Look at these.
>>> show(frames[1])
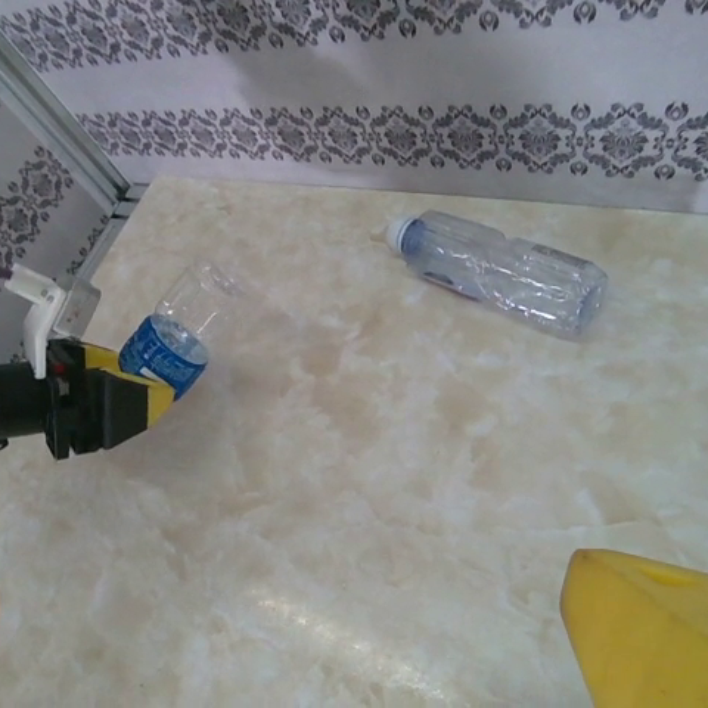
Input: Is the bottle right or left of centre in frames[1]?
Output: right
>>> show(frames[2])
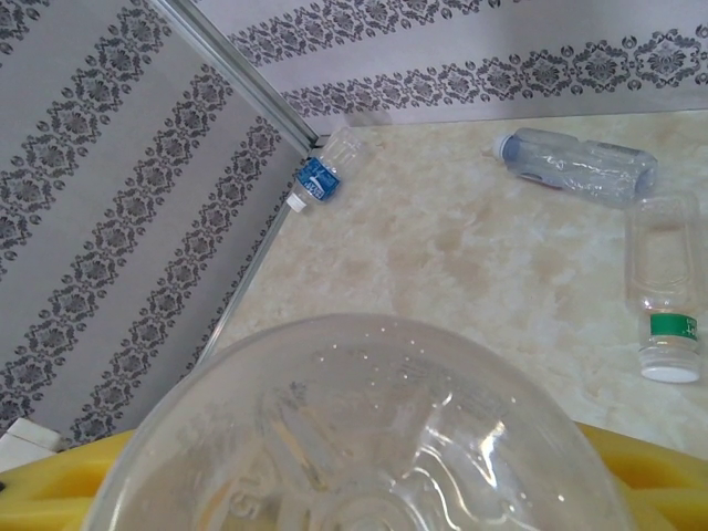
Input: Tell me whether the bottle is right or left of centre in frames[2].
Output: right
